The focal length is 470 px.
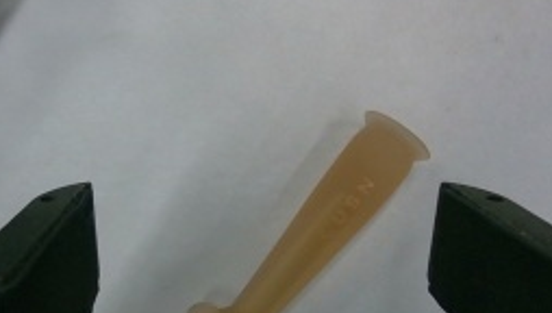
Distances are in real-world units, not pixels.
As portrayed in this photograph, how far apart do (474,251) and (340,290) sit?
60 millimetres

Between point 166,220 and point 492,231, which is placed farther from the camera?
point 166,220

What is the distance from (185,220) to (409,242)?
6.7 centimetres

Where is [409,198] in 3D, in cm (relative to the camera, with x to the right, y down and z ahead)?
(3.9, 1.3, 14.6)

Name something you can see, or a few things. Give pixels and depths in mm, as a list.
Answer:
- spoon (331, 231): 141 mm

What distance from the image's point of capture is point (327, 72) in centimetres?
14.6

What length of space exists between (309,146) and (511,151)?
0.061m

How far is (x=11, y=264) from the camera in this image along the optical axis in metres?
0.063

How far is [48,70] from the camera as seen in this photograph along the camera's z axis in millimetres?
136

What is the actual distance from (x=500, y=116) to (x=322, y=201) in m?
0.060

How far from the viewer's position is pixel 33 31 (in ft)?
0.448

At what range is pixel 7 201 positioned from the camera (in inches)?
5.22

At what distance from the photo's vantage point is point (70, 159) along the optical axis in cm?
13.5

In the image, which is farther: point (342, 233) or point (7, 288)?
point (342, 233)

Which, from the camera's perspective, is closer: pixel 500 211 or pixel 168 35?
pixel 500 211

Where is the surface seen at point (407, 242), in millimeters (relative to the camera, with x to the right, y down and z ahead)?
(39, 26, 145)

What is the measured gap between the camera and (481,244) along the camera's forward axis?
0.285 feet

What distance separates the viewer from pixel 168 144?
5.47 inches
